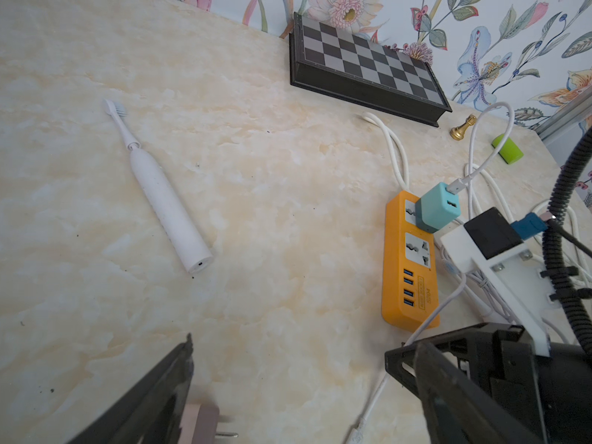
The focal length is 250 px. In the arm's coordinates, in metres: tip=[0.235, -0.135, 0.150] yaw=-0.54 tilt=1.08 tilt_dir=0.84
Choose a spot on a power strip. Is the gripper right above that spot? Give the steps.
Power strip: pixel (410, 296)
Spot straight below the gripper: (250, 374)
Offset right in the picture ≈ 0.150 m
Offset up in the picture ≈ 0.063 m
Picture right, in the arm's axes = (cos(yaw), sin(yaw)) = (cos(-0.54), sin(-0.54)) = (0.858, -0.514)
Picture up, in the arm's axes = (-sin(yaw), cos(yaw)) = (0.514, 0.858)
Move = offset right · picture right + offset up · picture up = 0.150 · (0.858, -0.514) + 0.063 · (0.514, 0.858) = (0.161, -0.023) m
New position = tip + move = (0.235, -0.135) + (0.161, -0.023) = (0.396, -0.158) m
Length of the move = √(0.161² + (-0.023)²) = 0.163 m
Lined up (within 0.02 m)? 0.163 ≥ 0.02, so no
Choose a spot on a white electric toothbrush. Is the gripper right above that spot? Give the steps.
White electric toothbrush: pixel (186, 239)
Spot straight below the gripper: (250, 374)
Offset right in the picture ≈ -0.070 m
Offset up in the picture ≈ 0.094 m
Picture right, in the arm's axes = (cos(yaw), sin(yaw)) = (cos(-0.54), sin(-0.54)) = (0.858, -0.514)
Picture up, in the arm's axes = (-sin(yaw), cos(yaw)) = (0.514, 0.858)
Move = offset right · picture right + offset up · picture up = -0.070 · (0.858, -0.514) + 0.094 · (0.514, 0.858) = (-0.012, 0.117) m
New position = tip + move = (0.235, -0.135) + (-0.012, 0.117) = (0.223, -0.018) m
Length of the move = √((-0.012)² + 0.117²) = 0.118 m
Lined up (within 0.02 m)? 0.118 ≥ 0.02, so no
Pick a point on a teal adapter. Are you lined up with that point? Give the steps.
Teal adapter: pixel (438, 210)
Spot straight below the gripper: (250, 374)
Offset right in the picture ≈ 0.183 m
Offset up in the picture ≈ 0.147 m
Picture right, in the arm's axes = (cos(yaw), sin(yaw)) = (cos(-0.54), sin(-0.54)) = (0.858, -0.514)
Picture up, in the arm's axes = (-sin(yaw), cos(yaw)) = (0.514, 0.858)
Move = offset right · picture right + offset up · picture up = 0.183 · (0.858, -0.514) + 0.147 · (0.514, 0.858) = (0.233, 0.032) m
New position = tip + move = (0.235, -0.135) + (0.233, 0.032) = (0.468, -0.103) m
Length of the move = √(0.233² + 0.032²) = 0.235 m
Lined up (within 0.02 m)? 0.235 ≥ 0.02, so no
